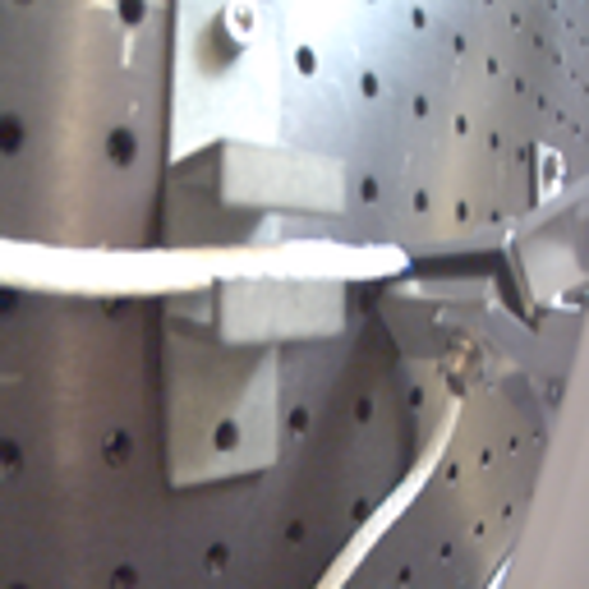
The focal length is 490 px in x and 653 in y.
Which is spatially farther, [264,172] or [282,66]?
[282,66]

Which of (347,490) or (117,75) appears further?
(347,490)

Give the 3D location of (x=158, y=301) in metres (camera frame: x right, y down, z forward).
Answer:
(-0.031, 0.001, 0.104)

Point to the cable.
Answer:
[140, 273]

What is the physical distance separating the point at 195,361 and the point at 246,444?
2.1cm

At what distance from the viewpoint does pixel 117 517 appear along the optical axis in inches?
3.89

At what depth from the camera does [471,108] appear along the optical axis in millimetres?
175

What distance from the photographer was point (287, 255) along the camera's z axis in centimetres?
10.9

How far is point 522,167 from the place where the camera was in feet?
0.662

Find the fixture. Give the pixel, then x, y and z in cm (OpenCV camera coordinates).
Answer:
(232, 370), at (-1.5, 1.3, 11.1)

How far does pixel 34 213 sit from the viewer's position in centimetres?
8.7

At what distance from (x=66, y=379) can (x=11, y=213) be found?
2.8 centimetres

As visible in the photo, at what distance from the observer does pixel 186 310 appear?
0.329 feet

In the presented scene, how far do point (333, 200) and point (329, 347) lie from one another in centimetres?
4.5

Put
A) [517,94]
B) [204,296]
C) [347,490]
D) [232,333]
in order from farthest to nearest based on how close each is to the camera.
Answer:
[517,94], [347,490], [204,296], [232,333]

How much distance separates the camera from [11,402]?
0.278ft

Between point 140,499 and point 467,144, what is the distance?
14.5cm

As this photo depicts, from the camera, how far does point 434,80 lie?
0.161 meters

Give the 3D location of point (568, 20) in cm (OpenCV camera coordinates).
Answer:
(16.6, -12.9, 24.9)
